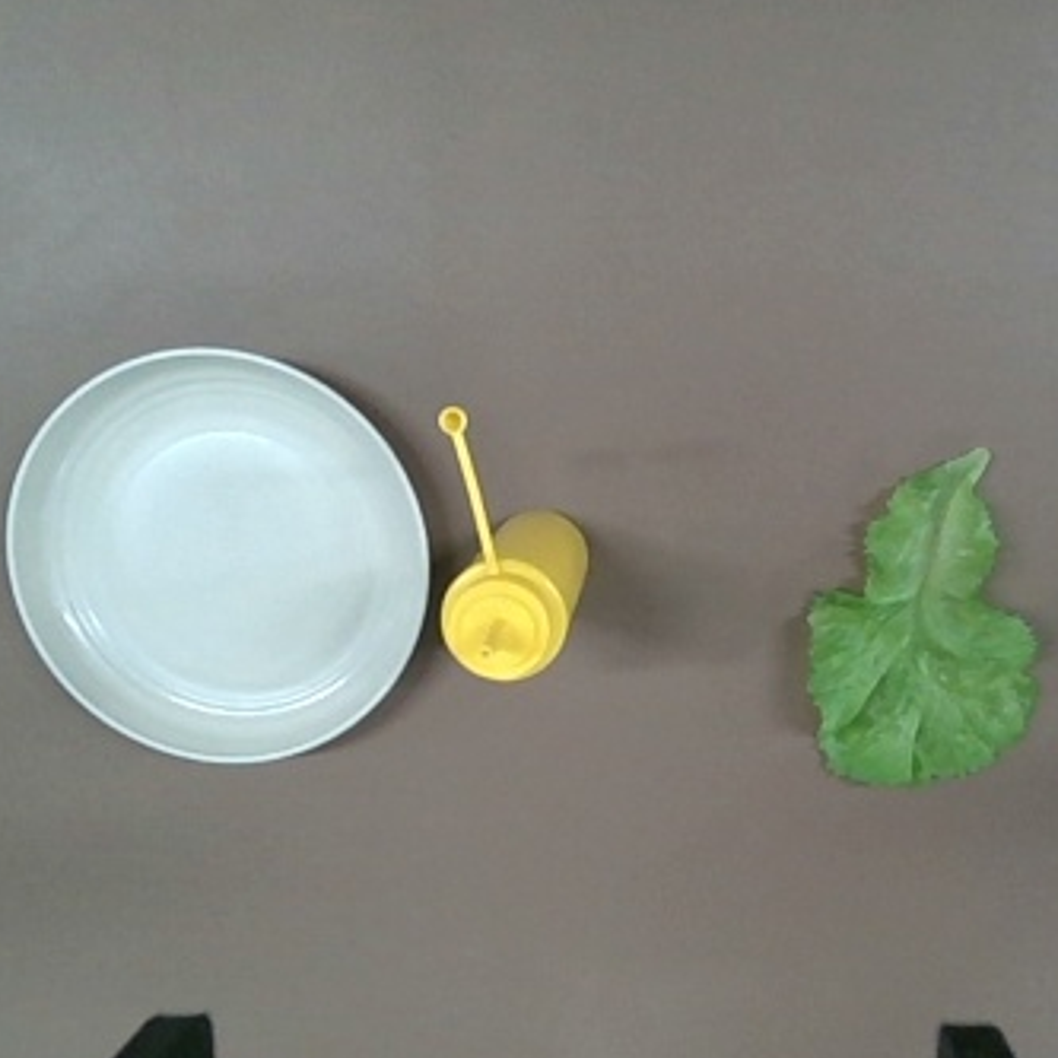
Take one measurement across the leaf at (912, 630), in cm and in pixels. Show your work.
Real size: about 13.7 cm
Edges: (883, 515), (949, 777)
Size in the image = sqrt((949 - 883)^2 + (777 - 515)^2) = 270 px
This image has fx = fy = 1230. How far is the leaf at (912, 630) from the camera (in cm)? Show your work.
Distance = focal length * real size / size in the image = 1230 * 13.7 / 270 = 62.4 cm
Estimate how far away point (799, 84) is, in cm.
55.5
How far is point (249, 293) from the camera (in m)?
0.57
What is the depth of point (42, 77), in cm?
55.3
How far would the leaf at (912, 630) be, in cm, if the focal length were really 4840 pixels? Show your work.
Distance = focal length * real size / size in the image = 4840 * 13.7 / 270 = 245.6 cm
